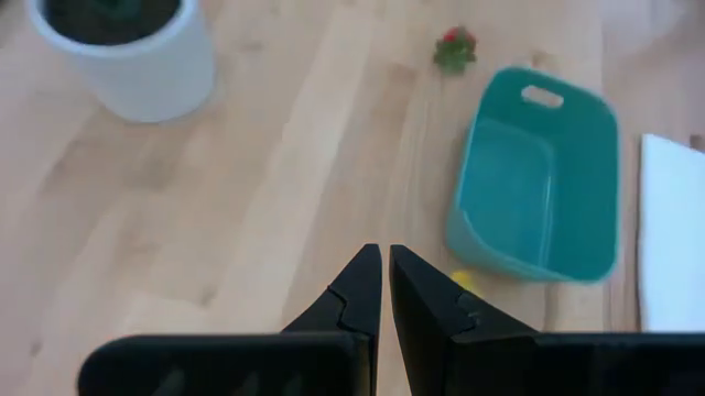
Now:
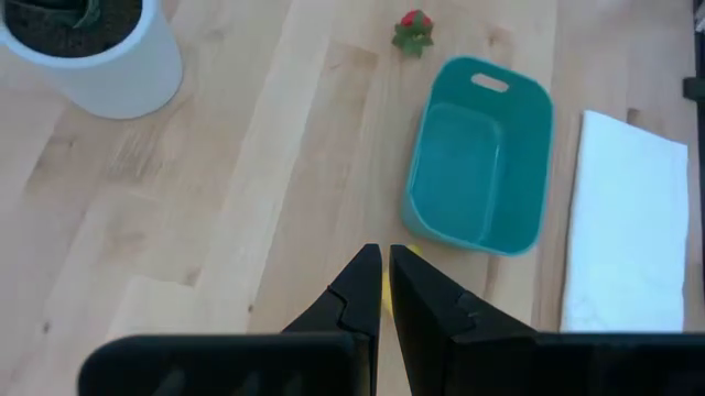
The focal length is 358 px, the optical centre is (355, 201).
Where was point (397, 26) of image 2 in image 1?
[438, 43]
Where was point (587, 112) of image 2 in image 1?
[646, 136]
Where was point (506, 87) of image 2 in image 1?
[560, 101]
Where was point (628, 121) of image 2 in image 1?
[692, 146]
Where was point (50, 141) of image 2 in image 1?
[72, 142]
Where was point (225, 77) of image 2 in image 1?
[259, 86]
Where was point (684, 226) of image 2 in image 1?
out of view
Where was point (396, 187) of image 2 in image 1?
[439, 207]
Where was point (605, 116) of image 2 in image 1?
[666, 140]
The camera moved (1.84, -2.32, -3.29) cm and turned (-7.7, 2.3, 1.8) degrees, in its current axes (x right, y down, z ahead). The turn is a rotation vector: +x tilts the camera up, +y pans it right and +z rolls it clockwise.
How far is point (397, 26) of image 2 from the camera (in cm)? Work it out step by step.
Match in image 1: (438, 43)
Lens distortion: small
With the camera's turn undone = (438, 43) rotated by (7.7, -2.3, -1.8) degrees = (422, -19)
Parallax in y = -19 - 26 = -45 px
Pixels from centre = -19 - 201 = -220 px
Depth = (focal length * move down - pixels from centre * move ahead) / parallax = (358 * (-2.32) - (-220) * (-3.29)) / (-45) = (-830.56 - 723.8) / (-45) = -1554.36 / (-45) = 34.5 cm
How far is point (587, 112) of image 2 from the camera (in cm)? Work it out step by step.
Match in image 1: (646, 136)
Lens distortion: small
With the camera's turn undone = (646, 136) rotated by (7.7, -2.3, -1.8) degrees = (630, 79)
Parallax in x = 630 - 587 = 43 px
Pixels from centre = 630 - 355 = 275 px
Depth = (focal length * move right - pixels from centre * move ahead) / parallax = (358 * 1.84 - 275 * (-3.29)) / 43 = (658.72 - (-904.75)) / 43 = 1563.47 / 43 = 36.4 cm
